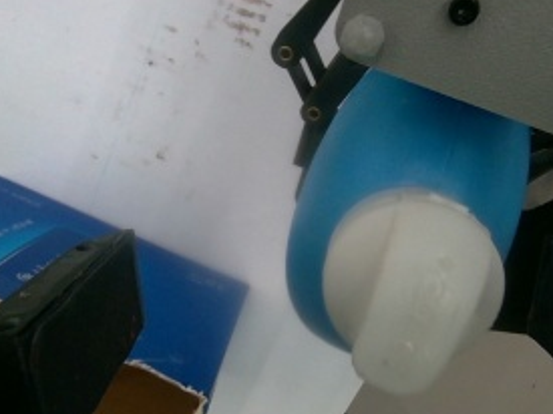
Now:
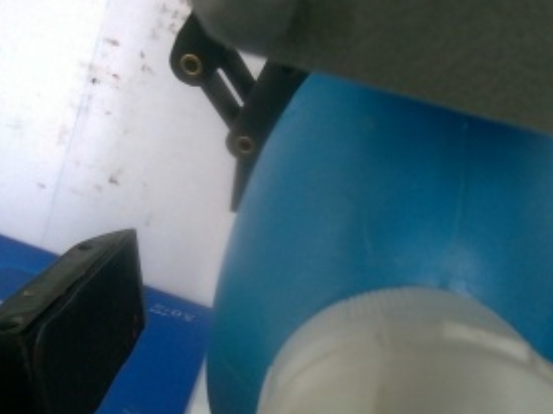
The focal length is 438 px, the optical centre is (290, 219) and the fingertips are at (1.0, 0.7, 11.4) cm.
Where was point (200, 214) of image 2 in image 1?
[237, 191]
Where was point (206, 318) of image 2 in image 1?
[236, 288]
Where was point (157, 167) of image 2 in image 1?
[202, 147]
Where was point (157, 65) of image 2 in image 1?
[210, 52]
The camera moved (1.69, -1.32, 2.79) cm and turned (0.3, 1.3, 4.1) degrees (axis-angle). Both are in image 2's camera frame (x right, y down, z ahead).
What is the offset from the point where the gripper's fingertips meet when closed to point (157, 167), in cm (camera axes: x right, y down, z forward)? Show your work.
Same point in image 1: (202, 147)
Lens distortion: small
Corrected for the turn = (202, 147) rotated by (-0.3, -1.3, -4.1) degrees = (187, 156)
Shift in x = 187 - 157 = 30 px
Pixels from centre = 187 - 290 = -103 px
Depth = (focal length · move right - pixels from centre · move ahead) / shift = (438 · 1.69 - (-103) · 2.79) / 30 = (740.22 - (-287.37)) / 30 = 1027.59 / 30 = 34.3 cm
Right of the camera = (x - centre x) · depth / focal length = (157 - 290) · 34.3 / 438 = -10.4 cm
Down from the camera = (y - centre y) · depth / focal length = (167 - 219) · 34.3 / 438 = -4.1 cm
Offset = (right, down, depth) - fingertips = (-10.4, -4.1, 34.3) - (1.0, 0.7, 11.4) = (-11.4, -4.8, 22.9) cm
Would closing now pinch that exact spot? no
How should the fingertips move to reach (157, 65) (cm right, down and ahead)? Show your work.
Same point in image 1: (210, 52)
Lens distortion: small
Corrected for the turn = (210, 52) rotated by (-0.3, -1.3, -4.1) degrees = (188, 60)
Shift in x = 188 - 157 = 31 px
Pixels from centre = 188 - 290 = -102 px
Depth = (focal length · move right - pixels from centre · move ahead) / shift = (438 · 1.69 - (-102) · 2.79) / 31 = (740.22 - (-284.58)) / 31 = 1024.8 / 31 = 33.1 cm
Right of the camera = (x - centre x) · depth / focal length = (157 - 290) · 33.1 / 438 = -10.1 cm
Down from the camera = (y - centre y) · depth / focal length = (65 - 219) · 33.1 / 438 = -11.6 cm
Offset = (right, down, depth) - fingertips = (-10.1, -11.6, 33.1) - (1.0, 0.7, 11.4) = (-11.1, -12.3, 21.7) cm
Would closing now pinch that exact spot? no
